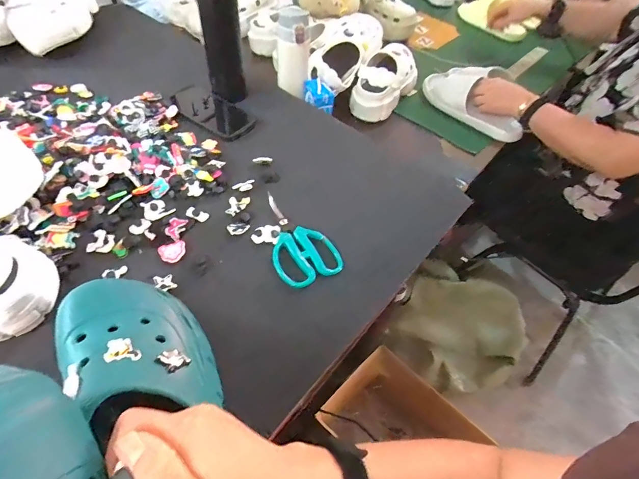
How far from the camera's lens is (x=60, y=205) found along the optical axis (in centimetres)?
47.8

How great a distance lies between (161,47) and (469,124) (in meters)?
0.741

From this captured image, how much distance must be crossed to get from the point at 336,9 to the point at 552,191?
0.743m

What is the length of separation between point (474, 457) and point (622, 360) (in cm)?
135.7

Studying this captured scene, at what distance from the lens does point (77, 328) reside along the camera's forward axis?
0.301m

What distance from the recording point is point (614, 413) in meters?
1.135

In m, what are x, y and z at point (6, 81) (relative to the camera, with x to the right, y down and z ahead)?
(-0.597, -0.302, 0.699)

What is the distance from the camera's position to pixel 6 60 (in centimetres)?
70.5

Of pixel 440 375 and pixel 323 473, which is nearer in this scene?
pixel 323 473

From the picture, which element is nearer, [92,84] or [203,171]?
[203,171]

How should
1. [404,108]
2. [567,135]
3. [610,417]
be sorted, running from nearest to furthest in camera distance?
[567,135] → [404,108] → [610,417]

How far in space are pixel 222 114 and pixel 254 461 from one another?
61.5 cm

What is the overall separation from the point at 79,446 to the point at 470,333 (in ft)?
3.314

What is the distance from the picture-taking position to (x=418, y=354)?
1.056 meters

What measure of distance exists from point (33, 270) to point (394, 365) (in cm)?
80.0

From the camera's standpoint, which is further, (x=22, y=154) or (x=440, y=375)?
(x=440, y=375)

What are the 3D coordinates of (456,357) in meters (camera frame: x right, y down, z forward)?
(0.410, 0.355, 1.098)

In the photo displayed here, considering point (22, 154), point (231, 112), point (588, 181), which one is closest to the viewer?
point (22, 154)

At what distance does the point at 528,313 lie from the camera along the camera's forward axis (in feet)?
4.222

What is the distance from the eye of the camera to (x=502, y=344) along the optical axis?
3.544 feet

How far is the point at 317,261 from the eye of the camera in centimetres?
46.6

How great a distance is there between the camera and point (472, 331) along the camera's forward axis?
1.027 m

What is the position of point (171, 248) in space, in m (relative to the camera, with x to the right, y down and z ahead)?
(-0.185, 0.012, 0.458)
